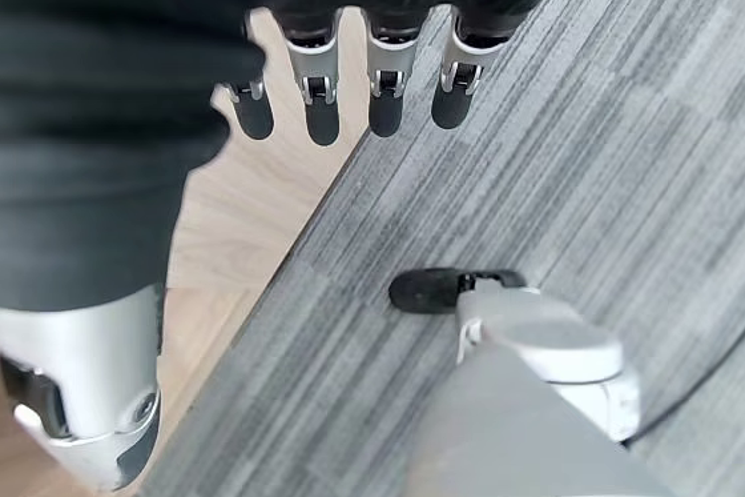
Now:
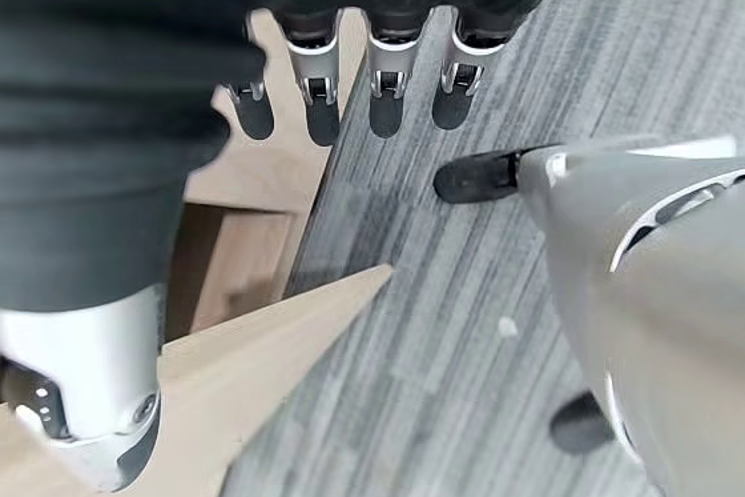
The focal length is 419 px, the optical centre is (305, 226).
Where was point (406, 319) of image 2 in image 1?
[334, 415]
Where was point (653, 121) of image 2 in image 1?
[598, 286]
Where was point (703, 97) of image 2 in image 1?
[647, 276]
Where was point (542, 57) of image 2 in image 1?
[510, 200]
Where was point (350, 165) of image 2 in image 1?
[316, 250]
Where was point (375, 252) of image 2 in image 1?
[321, 340]
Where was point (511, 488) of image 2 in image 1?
out of view
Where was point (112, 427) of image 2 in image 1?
on the gripper
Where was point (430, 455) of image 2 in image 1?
out of view
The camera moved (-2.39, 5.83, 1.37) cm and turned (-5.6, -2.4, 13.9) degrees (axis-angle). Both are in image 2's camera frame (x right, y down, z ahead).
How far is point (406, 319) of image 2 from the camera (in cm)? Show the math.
Match in image 1: (334, 415)
Lens distortion: small
With the camera's turn undone = (334, 415) rotated by (5.6, 2.4, -13.9) degrees = (389, 355)
Shift in y = 355 - 319 = 36 px
Pixels from centre = 355 - 226 = 129 px
Depth = (focal length * move down - pixels from centre * move ahead) / shift = (419 * 5.83 - 129 * 1.37) / 36 = (2442.77 - 176.73) / 36 = 2266.04 / 36 = 62.9 cm
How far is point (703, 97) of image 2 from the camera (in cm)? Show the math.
Match in image 1: (647, 276)
Lens distortion: small
With the camera's turn undone = (647, 276) rotated by (5.6, 2.4, -13.9) degrees = (675, 147)
Shift in y = 147 - 97 = 50 px
Pixels from centre = 147 - 226 = -79 px
Depth = (focal length * move down - pixels from centre * move ahead) / shift = (419 * 5.83 - (-79) * 1.37) / 50 = (2442.77 - (-108.23)) / 50 = 2551 / 50 = 51.0 cm
